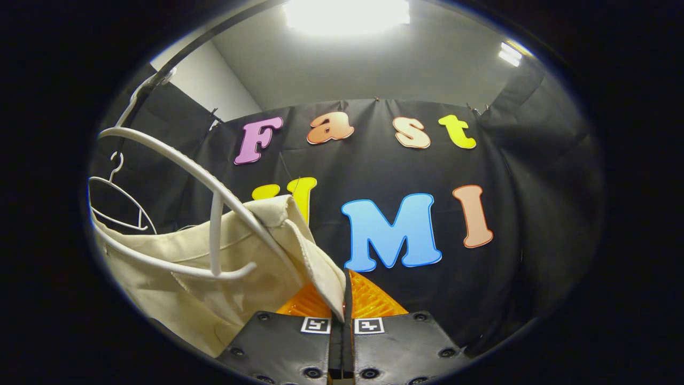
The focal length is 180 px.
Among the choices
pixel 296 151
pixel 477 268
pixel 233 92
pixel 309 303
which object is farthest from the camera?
pixel 233 92

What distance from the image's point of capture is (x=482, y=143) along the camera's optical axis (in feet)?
2.15

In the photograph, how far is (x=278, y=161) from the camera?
71.8cm

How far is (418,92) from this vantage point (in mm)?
1787

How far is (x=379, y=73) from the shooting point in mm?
1582

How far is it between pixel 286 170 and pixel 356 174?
0.30m

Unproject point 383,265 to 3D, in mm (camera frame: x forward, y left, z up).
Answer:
(520, -139, -264)

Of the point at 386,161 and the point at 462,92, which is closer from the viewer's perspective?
the point at 386,161

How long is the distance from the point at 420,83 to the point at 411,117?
5.430 feet

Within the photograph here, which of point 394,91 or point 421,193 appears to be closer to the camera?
point 421,193

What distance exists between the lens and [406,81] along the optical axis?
163.8 cm

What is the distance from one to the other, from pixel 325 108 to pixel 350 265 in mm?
879

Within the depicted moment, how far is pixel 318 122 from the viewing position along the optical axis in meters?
0.79

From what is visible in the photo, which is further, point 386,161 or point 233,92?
point 233,92

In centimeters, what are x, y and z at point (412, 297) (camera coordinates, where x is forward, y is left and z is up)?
(46.0, -24.2, -39.9)

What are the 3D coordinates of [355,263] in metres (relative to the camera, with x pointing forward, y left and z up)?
(0.533, -0.041, -0.257)

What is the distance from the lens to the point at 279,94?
1913mm

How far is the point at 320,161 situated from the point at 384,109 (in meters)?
0.49

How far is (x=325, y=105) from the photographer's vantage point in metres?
0.84

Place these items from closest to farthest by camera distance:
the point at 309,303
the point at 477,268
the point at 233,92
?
the point at 309,303, the point at 477,268, the point at 233,92

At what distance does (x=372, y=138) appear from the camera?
71.3cm

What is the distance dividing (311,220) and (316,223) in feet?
0.07

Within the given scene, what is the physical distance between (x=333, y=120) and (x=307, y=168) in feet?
1.09
